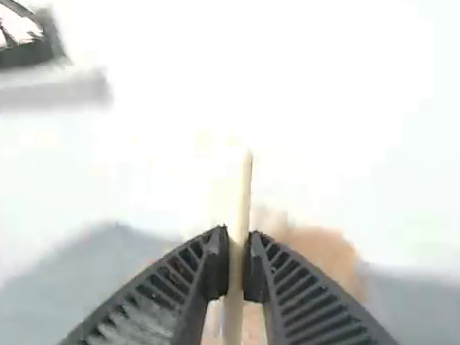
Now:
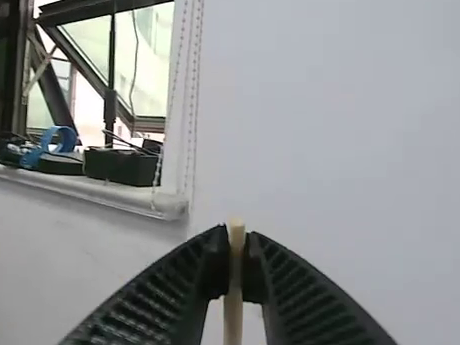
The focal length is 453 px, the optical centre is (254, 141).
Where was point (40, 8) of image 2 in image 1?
out of view
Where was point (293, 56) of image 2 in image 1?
out of view
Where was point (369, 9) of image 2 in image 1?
out of view
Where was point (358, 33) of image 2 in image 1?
out of view
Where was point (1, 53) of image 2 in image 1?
out of view
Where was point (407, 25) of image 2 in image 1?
out of view
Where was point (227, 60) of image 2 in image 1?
out of view
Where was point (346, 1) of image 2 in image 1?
out of view
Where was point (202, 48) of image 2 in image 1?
out of view
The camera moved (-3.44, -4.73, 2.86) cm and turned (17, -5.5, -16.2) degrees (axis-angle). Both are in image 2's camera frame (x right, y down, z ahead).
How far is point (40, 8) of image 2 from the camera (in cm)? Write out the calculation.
In image 1: out of view, so can't triangulate
Depth by eye: about 121.5 cm
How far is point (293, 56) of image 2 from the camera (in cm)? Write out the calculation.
In image 1: out of view, so can't triangulate
Depth by eye: about 53.3 cm
